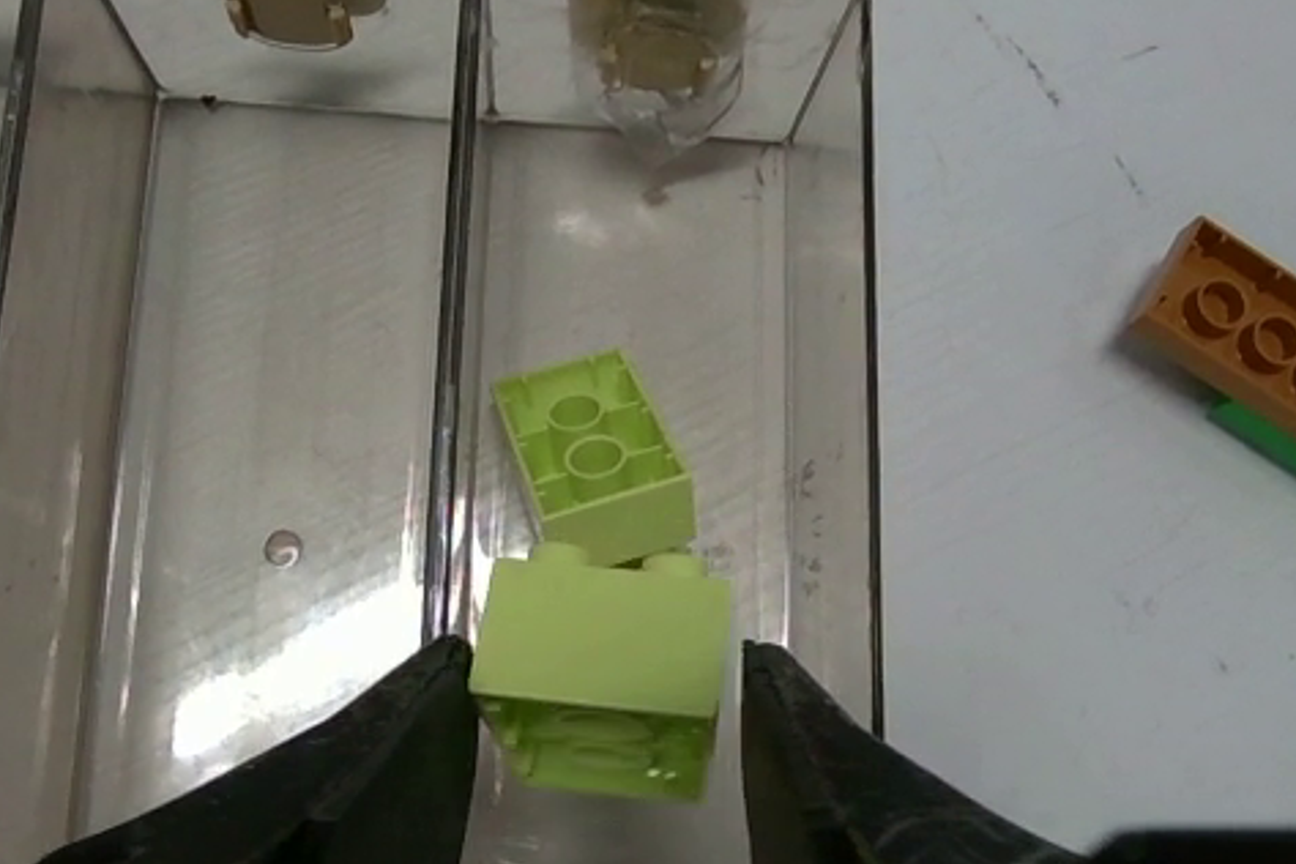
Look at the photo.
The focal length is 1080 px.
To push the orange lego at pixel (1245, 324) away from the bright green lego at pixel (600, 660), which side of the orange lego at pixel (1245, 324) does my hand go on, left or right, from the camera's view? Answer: left
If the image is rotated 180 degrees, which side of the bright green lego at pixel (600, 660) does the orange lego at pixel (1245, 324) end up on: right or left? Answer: left
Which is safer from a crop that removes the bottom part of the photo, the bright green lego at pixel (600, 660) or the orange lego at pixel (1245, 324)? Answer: the orange lego
